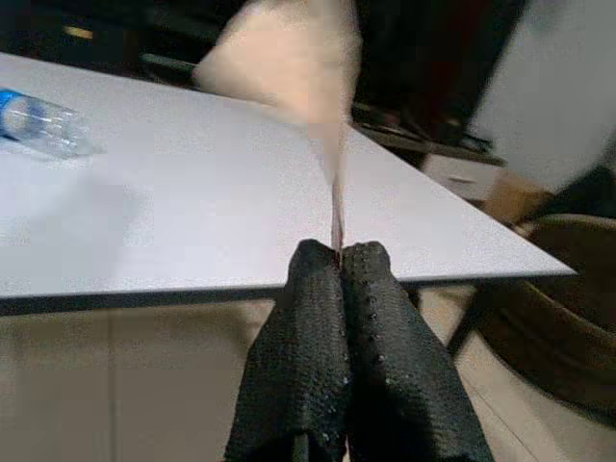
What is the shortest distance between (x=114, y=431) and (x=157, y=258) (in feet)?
2.490

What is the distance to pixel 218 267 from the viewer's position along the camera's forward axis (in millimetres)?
319

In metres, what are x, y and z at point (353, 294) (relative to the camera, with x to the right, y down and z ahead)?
(0.009, 0.013, 0.075)

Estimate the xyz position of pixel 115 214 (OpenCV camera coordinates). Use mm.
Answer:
(-172, -9, 348)

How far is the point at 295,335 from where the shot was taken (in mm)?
61

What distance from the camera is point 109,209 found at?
35.1cm

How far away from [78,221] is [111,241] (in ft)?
0.122

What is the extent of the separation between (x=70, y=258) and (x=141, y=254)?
0.156ft

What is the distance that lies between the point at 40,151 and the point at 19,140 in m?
0.032

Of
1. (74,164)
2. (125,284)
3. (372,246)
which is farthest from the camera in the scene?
(74,164)

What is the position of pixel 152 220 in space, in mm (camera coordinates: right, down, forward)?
(-141, -3, 354)

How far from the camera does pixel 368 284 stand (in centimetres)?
7.5

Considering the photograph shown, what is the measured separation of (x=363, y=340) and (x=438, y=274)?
0.383m

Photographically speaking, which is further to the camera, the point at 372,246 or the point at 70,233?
the point at 70,233

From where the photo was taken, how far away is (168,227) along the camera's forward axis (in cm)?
35.2

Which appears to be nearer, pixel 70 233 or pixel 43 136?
pixel 70 233

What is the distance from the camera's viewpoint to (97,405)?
0.896 metres

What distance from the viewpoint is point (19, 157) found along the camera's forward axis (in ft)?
1.267

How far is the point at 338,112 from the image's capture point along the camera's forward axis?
4.21 inches

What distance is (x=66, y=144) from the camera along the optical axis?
41.6 cm

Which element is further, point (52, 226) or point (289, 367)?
point (52, 226)

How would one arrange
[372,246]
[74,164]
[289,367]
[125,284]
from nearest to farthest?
[289,367]
[372,246]
[125,284]
[74,164]

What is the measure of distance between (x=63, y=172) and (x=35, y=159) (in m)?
0.037
